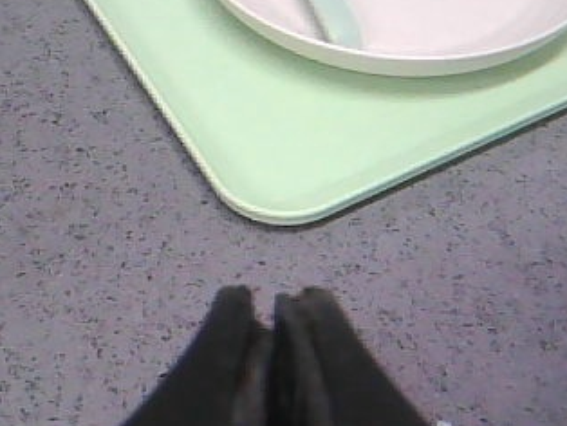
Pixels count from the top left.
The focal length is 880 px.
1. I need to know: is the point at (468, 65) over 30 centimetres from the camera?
yes
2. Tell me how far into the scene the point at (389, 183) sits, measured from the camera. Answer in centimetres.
37.7 centimetres
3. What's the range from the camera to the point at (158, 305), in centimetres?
34.6 centimetres
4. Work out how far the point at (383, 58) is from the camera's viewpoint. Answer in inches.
15.5 inches
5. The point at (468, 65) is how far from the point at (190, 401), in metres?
0.341 metres
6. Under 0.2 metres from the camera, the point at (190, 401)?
yes
